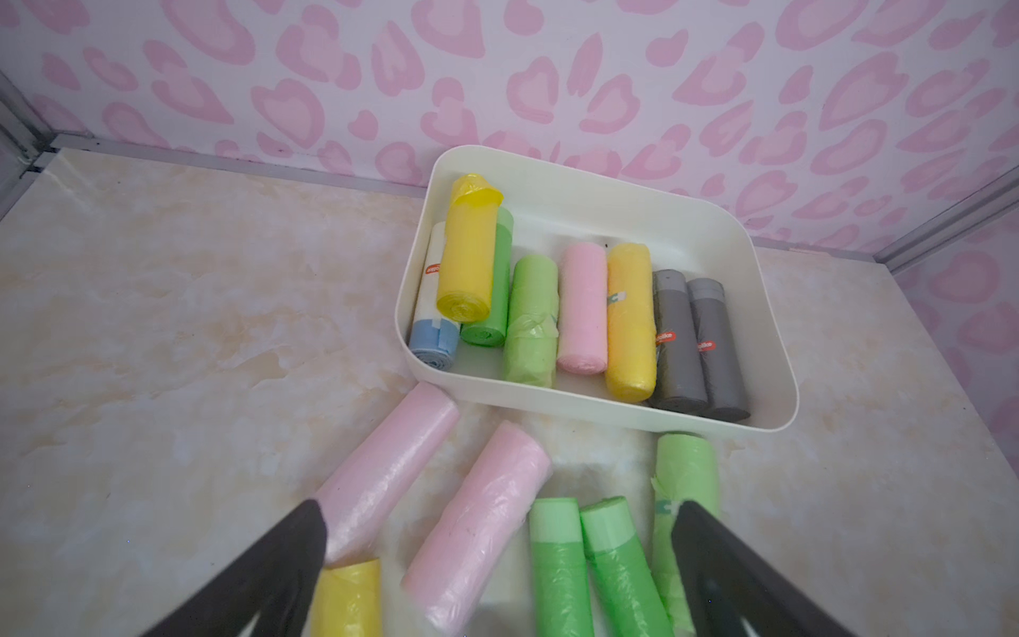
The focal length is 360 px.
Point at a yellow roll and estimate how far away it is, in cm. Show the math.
Location: (468, 255)
Edge pixels: (461, 322), (478, 175)
Apparent size = √((478 - 461)² + (322 - 175)²) = 148 px
True size ≈ 13.5 cm
Depth = focal length · true size / apparent size = 360 · 13.5 / 148 = 32.8 cm
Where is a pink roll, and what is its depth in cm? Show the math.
Location: (451, 569)
Edge pixels: (444, 510), (506, 544)
Apparent size = √((506 - 444)² + (544 - 510)²) = 71 px
True size ≈ 4.9 cm
Depth = focal length · true size / apparent size = 360 · 4.9 / 71 = 24.8 cm
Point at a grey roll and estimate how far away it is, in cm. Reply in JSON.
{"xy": [723, 377], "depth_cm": 35.1}
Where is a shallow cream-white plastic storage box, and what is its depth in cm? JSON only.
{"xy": [568, 204], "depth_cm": 43.4}
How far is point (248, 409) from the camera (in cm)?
30.0
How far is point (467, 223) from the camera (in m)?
0.329
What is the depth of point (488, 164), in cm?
40.1
